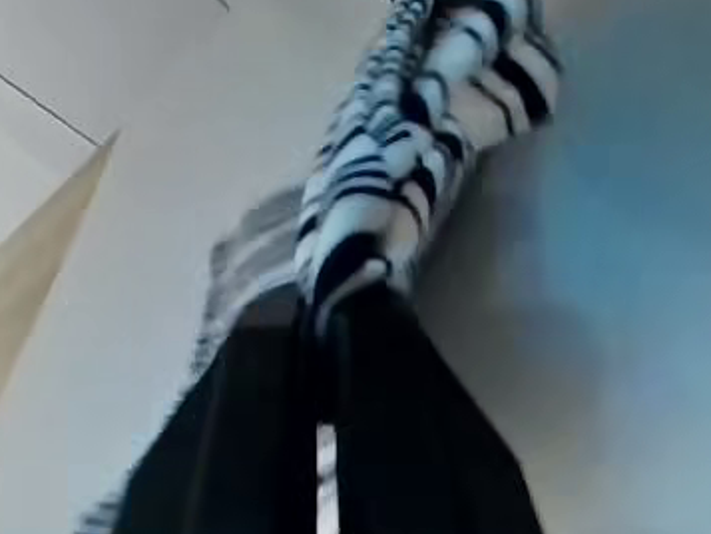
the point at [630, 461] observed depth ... 7.3 inches.
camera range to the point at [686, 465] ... 7.0 inches.
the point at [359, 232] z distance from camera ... 3.5 inches.
